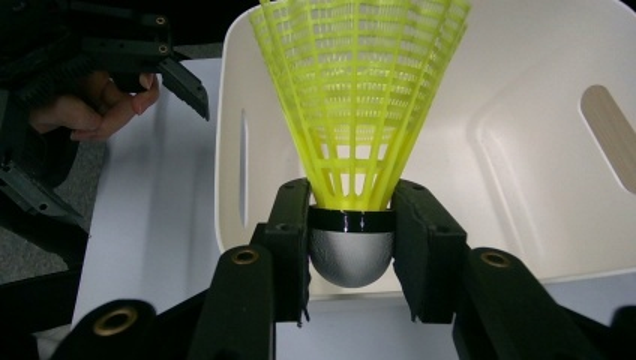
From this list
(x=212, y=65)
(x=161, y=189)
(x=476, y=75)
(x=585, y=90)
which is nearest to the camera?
(x=585, y=90)

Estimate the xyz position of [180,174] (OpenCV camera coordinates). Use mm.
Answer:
(-132, -5, 315)

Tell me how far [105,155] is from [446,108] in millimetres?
338

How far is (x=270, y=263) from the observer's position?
2.59 inches

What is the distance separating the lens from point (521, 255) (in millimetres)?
280

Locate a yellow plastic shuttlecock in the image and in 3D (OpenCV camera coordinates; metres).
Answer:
[353, 135], at (0.009, -0.011, 0.084)

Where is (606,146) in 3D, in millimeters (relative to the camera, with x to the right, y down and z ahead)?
(203, -24, 227)

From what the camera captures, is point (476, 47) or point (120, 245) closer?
point (476, 47)

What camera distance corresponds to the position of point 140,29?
0.683ft

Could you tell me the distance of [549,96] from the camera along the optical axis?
0.870 feet

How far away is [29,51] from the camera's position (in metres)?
0.179

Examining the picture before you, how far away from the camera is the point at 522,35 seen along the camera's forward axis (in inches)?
9.78

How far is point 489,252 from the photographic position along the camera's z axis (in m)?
0.069

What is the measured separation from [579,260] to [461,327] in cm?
24.4

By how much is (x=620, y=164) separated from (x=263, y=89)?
0.834 ft

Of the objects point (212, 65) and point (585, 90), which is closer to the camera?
point (585, 90)

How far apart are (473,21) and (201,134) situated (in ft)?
0.861

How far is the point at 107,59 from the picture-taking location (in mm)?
200
